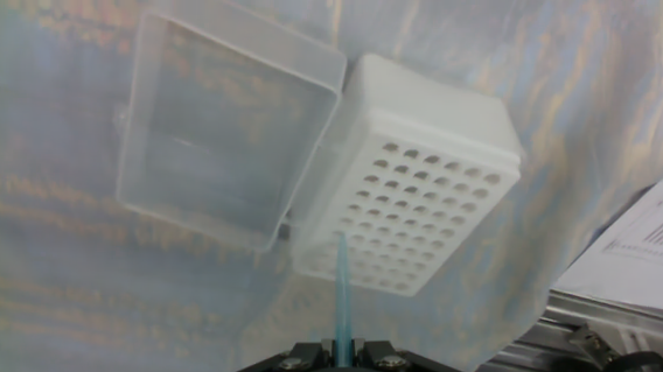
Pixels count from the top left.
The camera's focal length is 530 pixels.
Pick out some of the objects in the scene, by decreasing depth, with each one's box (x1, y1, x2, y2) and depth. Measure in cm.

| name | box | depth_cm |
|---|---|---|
| clear plastic lid | [117, 0, 346, 251] | 27.4 |
| white pipette tip box | [292, 55, 523, 296] | 23.5 |

